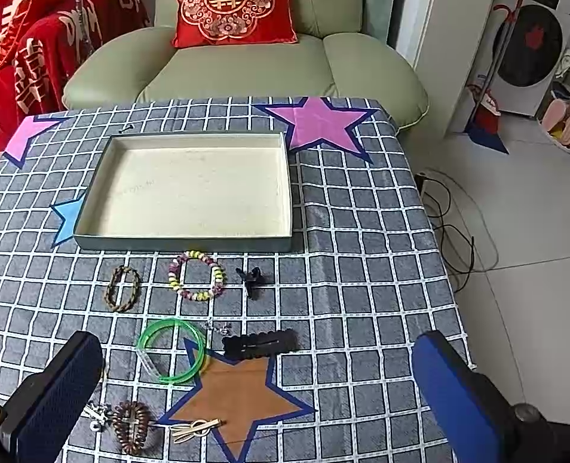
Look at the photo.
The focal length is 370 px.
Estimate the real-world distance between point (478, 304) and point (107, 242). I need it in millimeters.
1110
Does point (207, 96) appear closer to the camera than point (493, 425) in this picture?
Nope.
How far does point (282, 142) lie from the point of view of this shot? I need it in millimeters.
568
